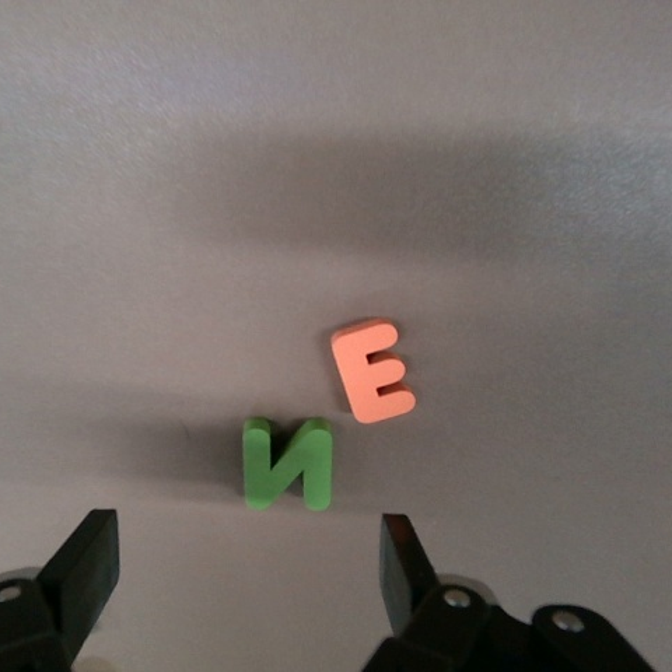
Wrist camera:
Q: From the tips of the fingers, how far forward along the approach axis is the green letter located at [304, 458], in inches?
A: 0.8 in
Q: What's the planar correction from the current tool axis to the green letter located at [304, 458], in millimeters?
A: right by 18 mm, then up by 21 mm
